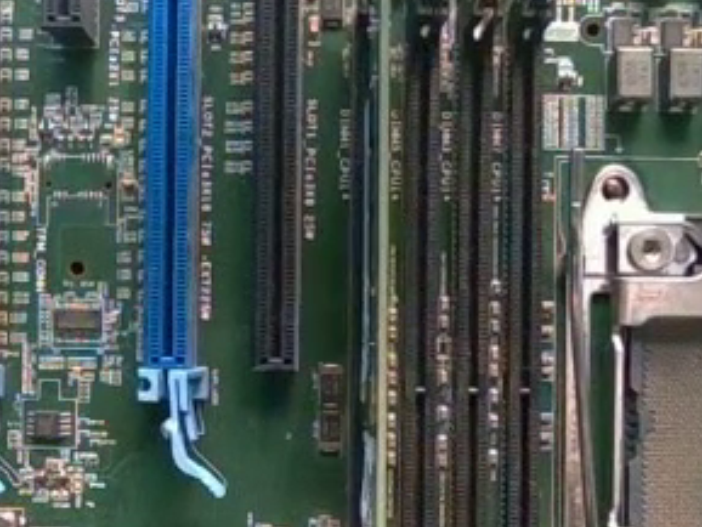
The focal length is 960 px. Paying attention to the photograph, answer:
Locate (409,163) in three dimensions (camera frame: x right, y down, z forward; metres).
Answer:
(0.012, -0.020, 0.194)

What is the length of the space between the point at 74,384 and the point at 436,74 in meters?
0.10

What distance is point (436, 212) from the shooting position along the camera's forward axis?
7.57 inches

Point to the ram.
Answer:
(380,367)

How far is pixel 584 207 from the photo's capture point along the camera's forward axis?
19.4 cm

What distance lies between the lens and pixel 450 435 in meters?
0.19

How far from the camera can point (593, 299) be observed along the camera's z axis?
192 millimetres

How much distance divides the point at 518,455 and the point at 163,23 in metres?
0.11

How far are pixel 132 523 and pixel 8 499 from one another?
0.082 ft

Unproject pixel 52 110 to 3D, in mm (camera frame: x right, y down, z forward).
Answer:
(-60, -30, 194)

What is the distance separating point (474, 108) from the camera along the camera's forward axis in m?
0.20

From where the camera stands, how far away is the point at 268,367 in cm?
18.2

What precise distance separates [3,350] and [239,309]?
1.87 inches

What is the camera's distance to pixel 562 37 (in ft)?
0.65

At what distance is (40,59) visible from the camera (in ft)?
0.64
